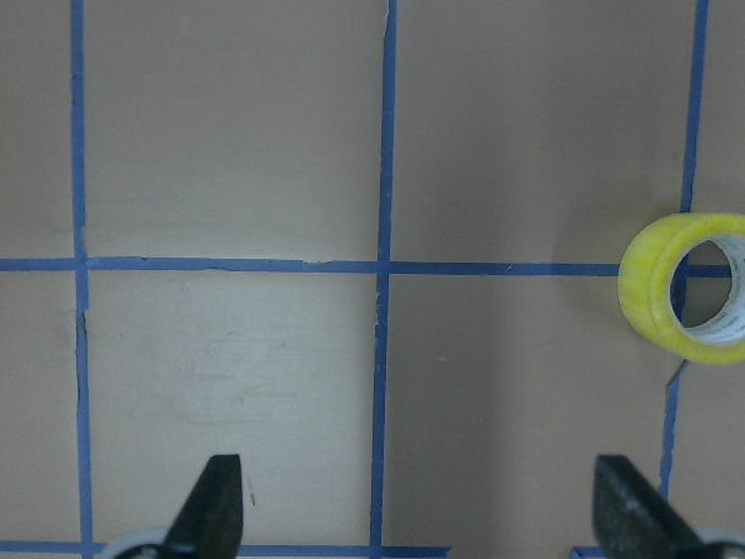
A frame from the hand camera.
L/R offset from the jaws to the tape @ 728,339 - right: 25 centimeters
fingertip advance needed to reach the tape @ 728,339 - 26 centimeters
